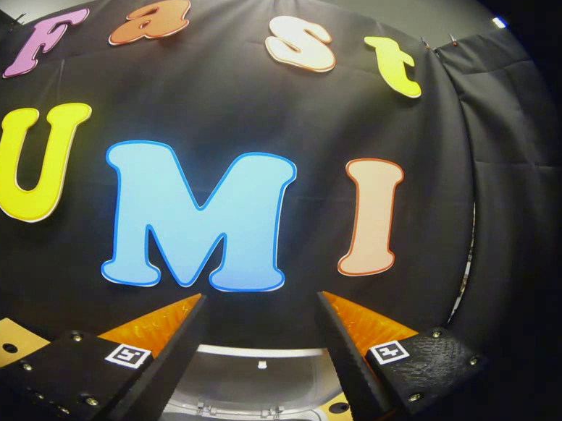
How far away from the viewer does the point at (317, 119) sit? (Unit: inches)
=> The point at (317, 119) has a depth from the camera of 16.6 in.
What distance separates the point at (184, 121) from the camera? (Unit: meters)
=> Relative to the camera, the point at (184, 121) sits at a depth of 0.350 m.
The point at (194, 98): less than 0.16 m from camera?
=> Nope.
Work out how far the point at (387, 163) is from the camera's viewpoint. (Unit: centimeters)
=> The point at (387, 163) lies at roughly 47.2 cm from the camera.
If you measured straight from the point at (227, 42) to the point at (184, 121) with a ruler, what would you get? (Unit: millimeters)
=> Measured point to point, the point at (227, 42) and the point at (184, 121) are 242 mm apart.
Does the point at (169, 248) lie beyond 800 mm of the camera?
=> Nope.
